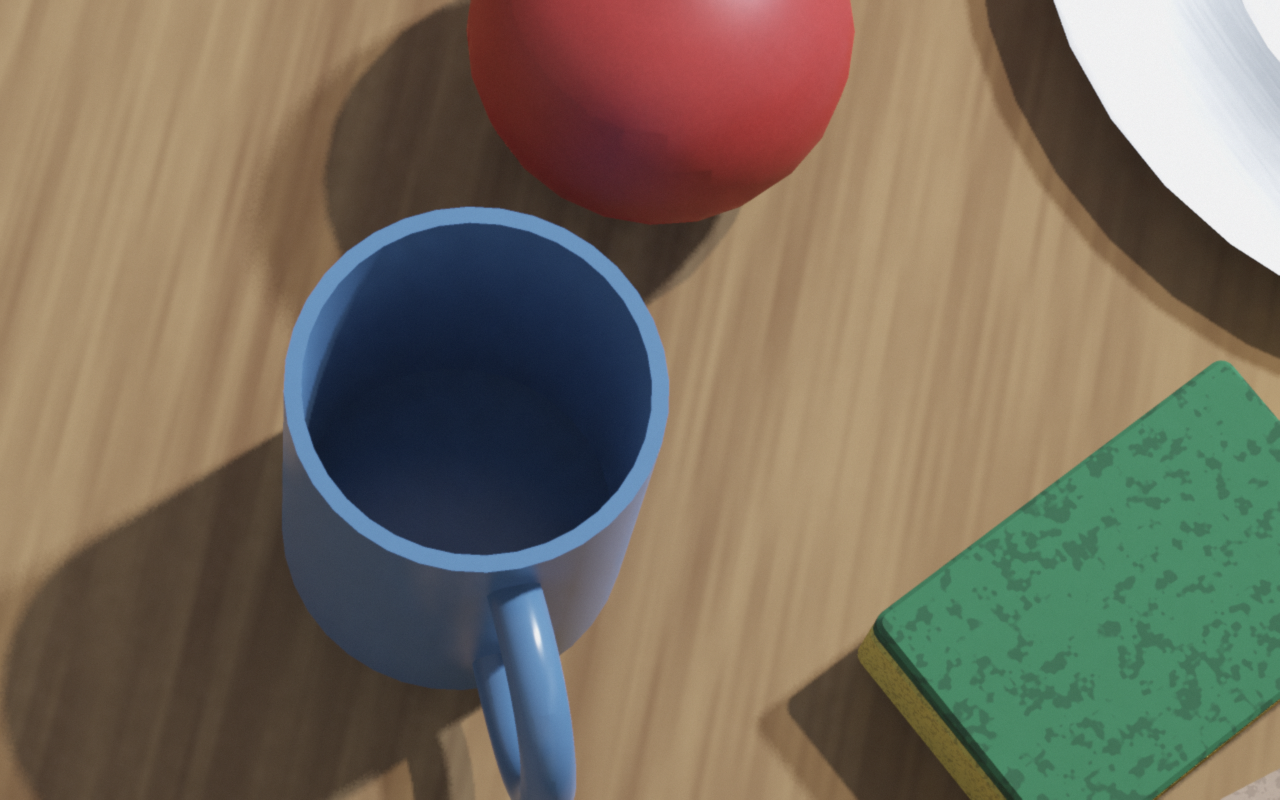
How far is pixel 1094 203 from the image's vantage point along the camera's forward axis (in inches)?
29.31

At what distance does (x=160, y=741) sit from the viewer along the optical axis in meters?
0.690

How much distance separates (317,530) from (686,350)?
11.0cm

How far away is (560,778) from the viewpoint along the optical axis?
0.633 meters

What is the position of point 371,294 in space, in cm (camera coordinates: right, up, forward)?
(-4.9, 1.9, 65.7)

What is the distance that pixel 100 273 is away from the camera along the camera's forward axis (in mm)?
719

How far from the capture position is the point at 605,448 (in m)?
0.702

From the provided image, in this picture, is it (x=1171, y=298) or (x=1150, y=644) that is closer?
(x=1150, y=644)

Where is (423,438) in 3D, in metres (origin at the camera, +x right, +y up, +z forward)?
(-0.042, -0.008, 0.710)

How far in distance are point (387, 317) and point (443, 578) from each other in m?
0.069

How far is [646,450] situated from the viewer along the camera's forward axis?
63.0cm

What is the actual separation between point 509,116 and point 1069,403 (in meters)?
0.130

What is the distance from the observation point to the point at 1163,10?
2.453ft

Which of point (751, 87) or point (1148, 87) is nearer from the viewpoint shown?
point (751, 87)

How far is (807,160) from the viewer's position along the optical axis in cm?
74.1

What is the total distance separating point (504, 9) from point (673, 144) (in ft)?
0.136

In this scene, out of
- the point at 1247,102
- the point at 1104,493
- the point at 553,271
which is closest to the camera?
the point at 553,271
